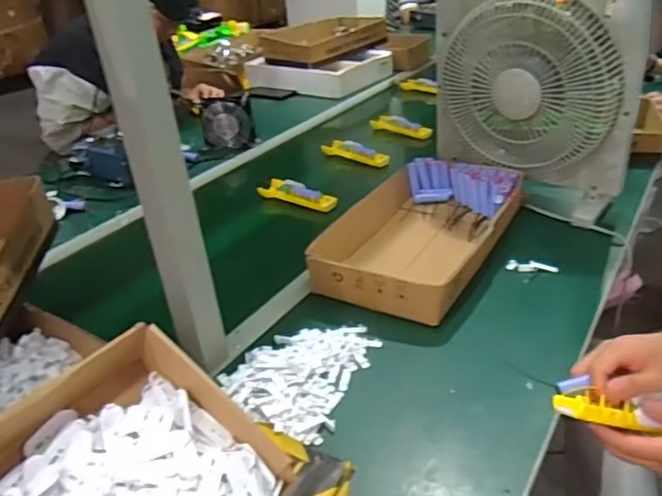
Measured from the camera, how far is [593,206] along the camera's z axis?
1027 mm

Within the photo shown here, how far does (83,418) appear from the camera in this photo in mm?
565

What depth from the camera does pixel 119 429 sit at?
0.565 metres

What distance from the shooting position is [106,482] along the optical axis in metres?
0.531

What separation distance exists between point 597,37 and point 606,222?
0.331m

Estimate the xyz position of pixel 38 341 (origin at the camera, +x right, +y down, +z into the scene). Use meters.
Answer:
(-0.355, 0.115, 0.777)

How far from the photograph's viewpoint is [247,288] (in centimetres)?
113.8

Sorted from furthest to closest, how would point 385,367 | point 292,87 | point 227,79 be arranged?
point 227,79 → point 292,87 → point 385,367

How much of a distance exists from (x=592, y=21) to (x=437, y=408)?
0.636 meters

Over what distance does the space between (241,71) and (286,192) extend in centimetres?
104.3

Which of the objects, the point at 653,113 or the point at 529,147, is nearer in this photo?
the point at 529,147

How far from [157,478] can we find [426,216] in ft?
2.224

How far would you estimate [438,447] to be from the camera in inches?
25.58

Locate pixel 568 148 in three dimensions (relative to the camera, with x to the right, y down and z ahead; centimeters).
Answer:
(39.8, -16.7, 97.9)

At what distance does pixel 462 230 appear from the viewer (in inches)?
40.52

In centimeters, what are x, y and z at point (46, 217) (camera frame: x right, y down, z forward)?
(-39.7, -4.3, 88.8)

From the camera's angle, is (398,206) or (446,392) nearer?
(446,392)

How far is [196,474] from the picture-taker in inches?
21.27

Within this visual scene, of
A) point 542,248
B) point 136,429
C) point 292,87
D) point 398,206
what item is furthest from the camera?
point 292,87

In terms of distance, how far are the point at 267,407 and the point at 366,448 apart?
0.120 meters

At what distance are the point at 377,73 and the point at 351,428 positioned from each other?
1.396 meters

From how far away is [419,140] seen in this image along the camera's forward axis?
1.467 metres

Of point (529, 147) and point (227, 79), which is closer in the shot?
point (529, 147)
